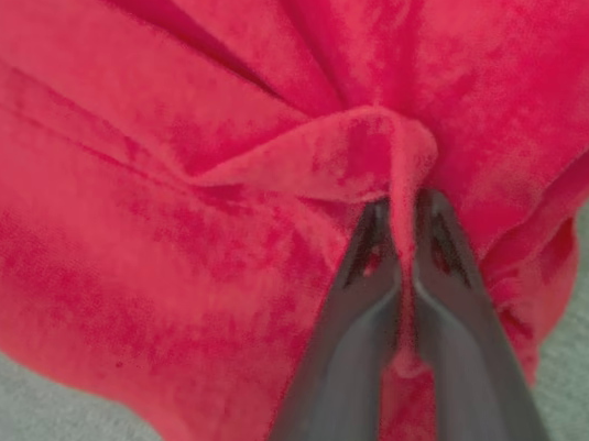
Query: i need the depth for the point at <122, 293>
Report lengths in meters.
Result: 0.122 m
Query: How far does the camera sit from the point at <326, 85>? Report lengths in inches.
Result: 3.9 in
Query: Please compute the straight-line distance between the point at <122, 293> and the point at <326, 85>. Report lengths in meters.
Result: 0.062 m
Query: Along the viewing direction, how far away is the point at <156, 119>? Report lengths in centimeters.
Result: 10.5 cm
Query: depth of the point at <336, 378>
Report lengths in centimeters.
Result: 6.7 cm
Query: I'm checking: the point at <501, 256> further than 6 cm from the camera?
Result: Yes
